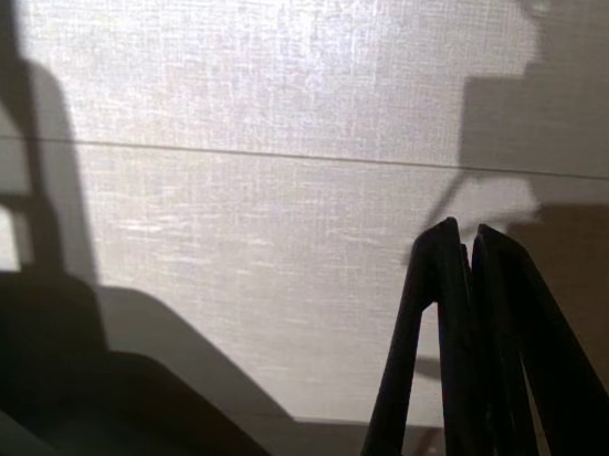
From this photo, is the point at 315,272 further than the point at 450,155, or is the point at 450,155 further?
the point at 315,272

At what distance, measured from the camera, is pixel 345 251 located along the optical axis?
47.8cm

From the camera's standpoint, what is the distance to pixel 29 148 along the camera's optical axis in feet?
1.611

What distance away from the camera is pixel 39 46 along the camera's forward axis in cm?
46.8

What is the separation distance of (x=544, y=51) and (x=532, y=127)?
4.6 cm

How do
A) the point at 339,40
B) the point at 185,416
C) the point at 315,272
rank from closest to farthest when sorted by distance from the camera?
the point at 339,40
the point at 315,272
the point at 185,416

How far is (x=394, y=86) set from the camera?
0.439 metres

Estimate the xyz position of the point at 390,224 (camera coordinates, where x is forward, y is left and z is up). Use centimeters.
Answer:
(46.7, -5.7, 0.2)

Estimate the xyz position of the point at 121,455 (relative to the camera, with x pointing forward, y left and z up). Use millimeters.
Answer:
(470, 115, -145)

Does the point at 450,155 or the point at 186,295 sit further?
the point at 186,295

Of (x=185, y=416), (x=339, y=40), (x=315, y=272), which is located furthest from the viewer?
(x=185, y=416)

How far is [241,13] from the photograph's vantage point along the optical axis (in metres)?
0.442

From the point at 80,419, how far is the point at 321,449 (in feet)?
0.552

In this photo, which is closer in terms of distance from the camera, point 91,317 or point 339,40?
point 339,40

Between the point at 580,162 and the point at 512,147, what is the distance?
0.147ft

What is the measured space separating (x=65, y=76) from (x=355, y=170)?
0.610 feet

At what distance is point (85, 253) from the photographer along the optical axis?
510 mm

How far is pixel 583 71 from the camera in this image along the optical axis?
0.416 meters

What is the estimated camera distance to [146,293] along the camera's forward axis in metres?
0.512

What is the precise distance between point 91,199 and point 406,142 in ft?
0.689

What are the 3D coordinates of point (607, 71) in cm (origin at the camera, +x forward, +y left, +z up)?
(41.4, -18.2, 9.5)

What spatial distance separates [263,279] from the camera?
19.48 inches

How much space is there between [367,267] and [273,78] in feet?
0.442
